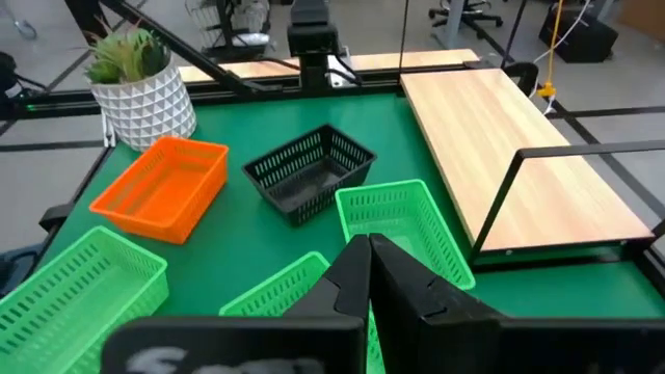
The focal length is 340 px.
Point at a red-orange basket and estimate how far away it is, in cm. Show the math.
Location: (158, 197)
Edge pixels: (131, 232), (193, 142)
Size in the image = √((193 - 131)² + (232 - 142)²) = 109 px
Real size ≈ 14.9 cm
Depth = focal length × real size / size in the image = 340 × 14.9 / 109 = 46.5 cm
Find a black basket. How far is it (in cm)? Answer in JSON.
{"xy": [319, 164], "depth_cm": 52.7}
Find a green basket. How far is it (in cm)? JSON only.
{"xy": [100, 287], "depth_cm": 38.3}
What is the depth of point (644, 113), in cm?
201.5
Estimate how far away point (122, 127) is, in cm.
52.5
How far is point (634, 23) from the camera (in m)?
2.834
